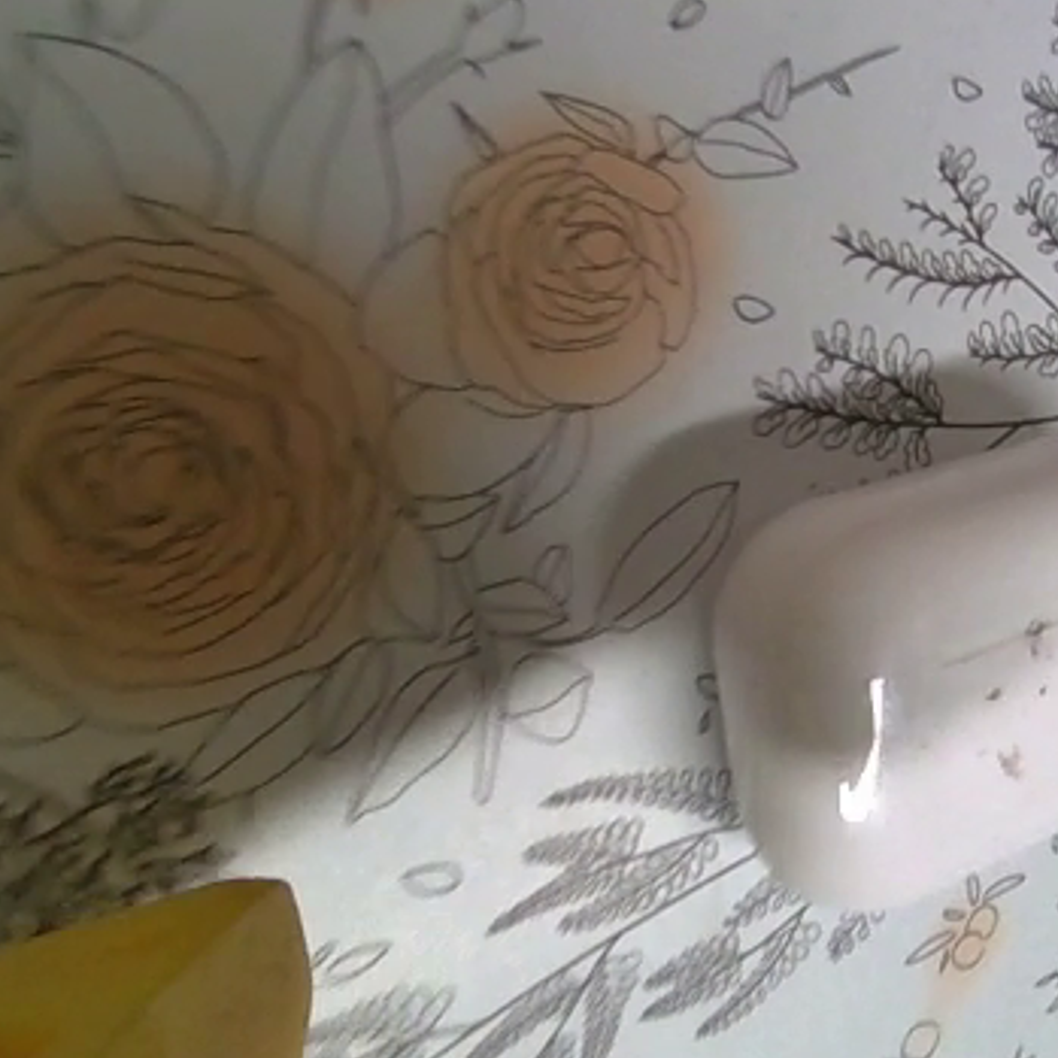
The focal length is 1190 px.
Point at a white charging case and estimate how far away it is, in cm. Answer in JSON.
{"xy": [956, 644], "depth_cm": 11.5}
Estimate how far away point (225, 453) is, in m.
0.102
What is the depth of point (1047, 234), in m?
0.143
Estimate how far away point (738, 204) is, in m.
0.122
